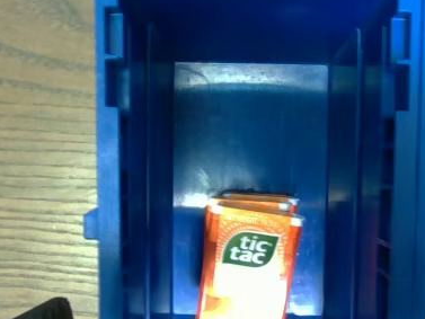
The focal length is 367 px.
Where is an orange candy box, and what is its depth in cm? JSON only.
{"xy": [247, 281], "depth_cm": 14.5}
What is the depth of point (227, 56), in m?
0.176
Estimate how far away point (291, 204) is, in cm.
16.0
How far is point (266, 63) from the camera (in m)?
0.186
